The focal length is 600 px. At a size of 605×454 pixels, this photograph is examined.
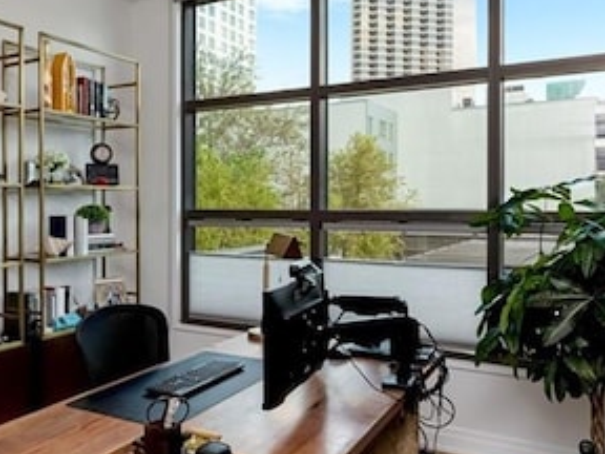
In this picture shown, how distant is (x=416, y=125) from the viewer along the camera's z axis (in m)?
3.51

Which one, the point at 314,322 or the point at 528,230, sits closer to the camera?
the point at 314,322

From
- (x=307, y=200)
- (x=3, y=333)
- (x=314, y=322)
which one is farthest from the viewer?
(x=307, y=200)

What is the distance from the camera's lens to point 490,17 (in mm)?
3261

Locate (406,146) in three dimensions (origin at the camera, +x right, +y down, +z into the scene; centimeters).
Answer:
(58, -48, 354)

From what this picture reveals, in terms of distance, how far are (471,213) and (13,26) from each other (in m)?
2.66

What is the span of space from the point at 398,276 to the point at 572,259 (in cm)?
120

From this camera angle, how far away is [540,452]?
3253mm

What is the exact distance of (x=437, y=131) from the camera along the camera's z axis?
3456mm

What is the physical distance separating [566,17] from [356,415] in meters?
2.37

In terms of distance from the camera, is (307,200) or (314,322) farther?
(307,200)

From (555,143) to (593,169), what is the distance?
0.21 meters

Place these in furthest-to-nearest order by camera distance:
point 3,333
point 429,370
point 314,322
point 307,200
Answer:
point 307,200, point 3,333, point 429,370, point 314,322

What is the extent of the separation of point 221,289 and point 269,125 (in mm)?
1168

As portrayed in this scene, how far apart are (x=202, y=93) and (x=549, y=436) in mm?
2863

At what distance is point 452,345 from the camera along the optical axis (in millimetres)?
3466

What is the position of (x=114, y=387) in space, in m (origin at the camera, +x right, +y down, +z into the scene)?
(-0.64, 0.54, 2.01)

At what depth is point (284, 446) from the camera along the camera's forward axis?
162 cm

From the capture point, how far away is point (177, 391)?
1989 millimetres

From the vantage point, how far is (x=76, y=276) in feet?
12.6

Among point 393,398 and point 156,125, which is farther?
point 156,125

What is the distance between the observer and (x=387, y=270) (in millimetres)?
3587

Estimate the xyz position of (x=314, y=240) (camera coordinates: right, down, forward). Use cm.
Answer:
(5, 7, 375)
